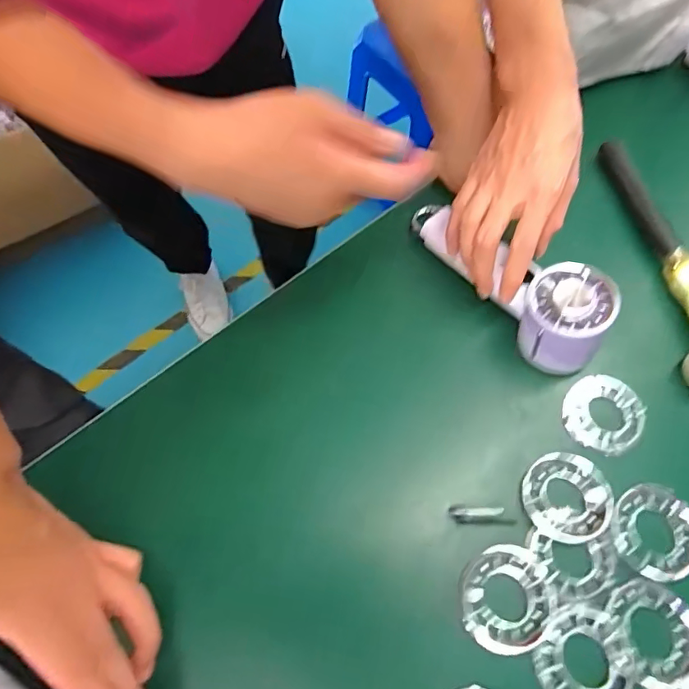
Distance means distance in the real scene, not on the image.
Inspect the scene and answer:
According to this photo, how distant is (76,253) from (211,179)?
982 millimetres

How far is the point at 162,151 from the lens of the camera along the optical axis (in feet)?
0.990

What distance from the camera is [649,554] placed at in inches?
12.90

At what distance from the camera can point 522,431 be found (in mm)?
393

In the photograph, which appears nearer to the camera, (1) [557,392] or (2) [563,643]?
(2) [563,643]

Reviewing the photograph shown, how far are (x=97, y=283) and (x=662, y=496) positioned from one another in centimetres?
116.4

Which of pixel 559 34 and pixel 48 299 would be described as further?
pixel 48 299

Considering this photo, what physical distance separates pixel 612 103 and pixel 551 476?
460 millimetres

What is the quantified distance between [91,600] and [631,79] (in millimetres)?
701

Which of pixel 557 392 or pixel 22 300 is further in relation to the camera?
pixel 22 300

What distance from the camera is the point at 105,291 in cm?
116.4

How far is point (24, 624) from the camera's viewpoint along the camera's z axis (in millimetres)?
290

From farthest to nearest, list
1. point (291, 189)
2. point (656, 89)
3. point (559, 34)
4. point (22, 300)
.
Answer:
point (22, 300) > point (656, 89) > point (559, 34) > point (291, 189)

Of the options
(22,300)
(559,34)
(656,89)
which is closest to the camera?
(559,34)

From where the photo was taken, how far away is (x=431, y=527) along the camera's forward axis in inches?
16.12

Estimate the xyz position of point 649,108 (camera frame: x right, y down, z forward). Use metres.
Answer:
(0.357, -0.276, 0.528)

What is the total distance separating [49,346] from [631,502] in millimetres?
1160

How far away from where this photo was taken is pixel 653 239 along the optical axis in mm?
425

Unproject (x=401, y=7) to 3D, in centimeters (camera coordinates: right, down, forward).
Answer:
(4.2, -24.7, 34.1)

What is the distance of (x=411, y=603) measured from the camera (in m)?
0.388

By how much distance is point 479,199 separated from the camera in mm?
363

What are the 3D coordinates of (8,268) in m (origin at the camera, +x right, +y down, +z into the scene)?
(-0.709, -0.167, 1.093)

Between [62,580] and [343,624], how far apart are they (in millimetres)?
203
